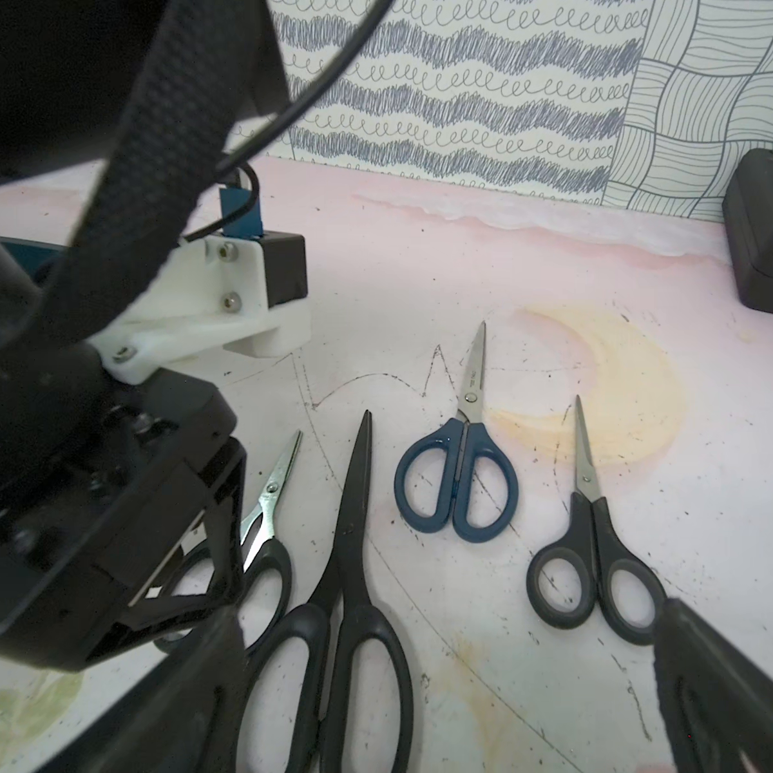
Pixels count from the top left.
**Question:** Along the direction of approach, how far does the scissors seen at (x=460, y=436) lie ahead of the tips? Measure in centimeters. Digits only.
**Answer:** 15.6

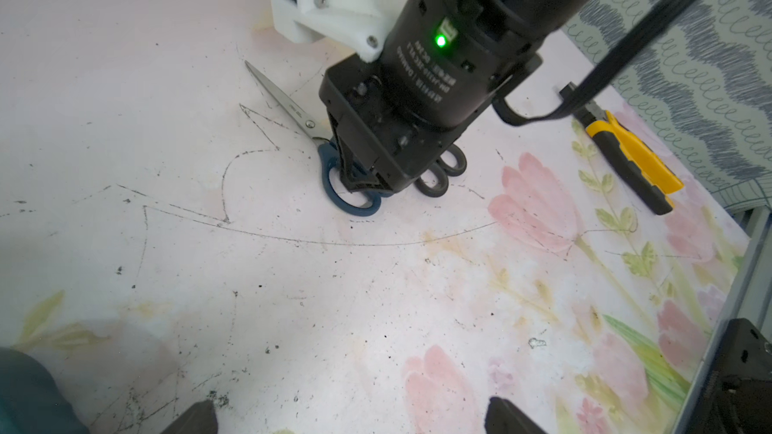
**Question:** Along the direction of approach, how far does the blue-handled scissors lie ahead of the tips? Measure in centimeters. Digits only.
**Answer:** 20.6

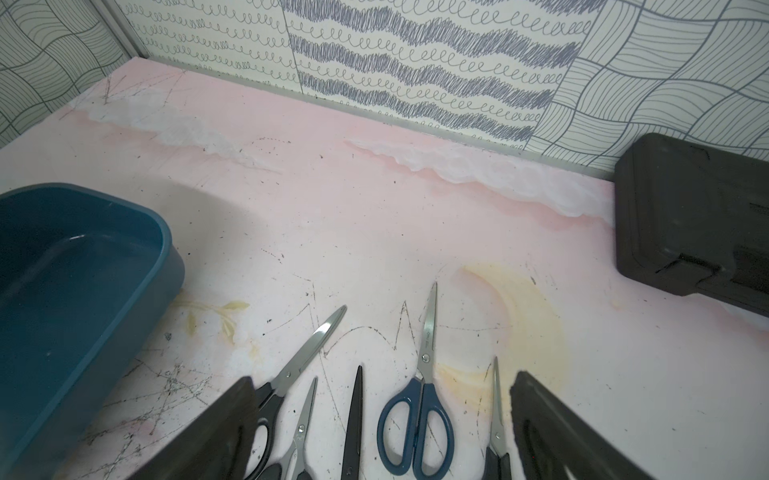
**Question:** Along the direction of approach, how far does the scissors seen at (x=420, y=397) lie ahead of the tips? Measure in centimeters. Digits only.
**Answer:** 10.2

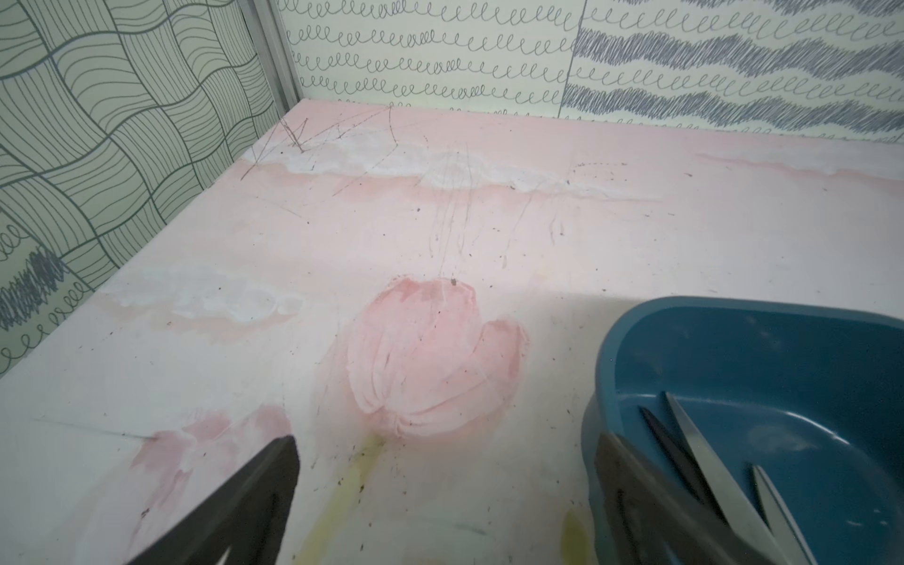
**Question:** Along the direction of approach, how far does the scissors lie ahead of the tips? Measure in centimeters. Digits only.
**Answer:** 1.2

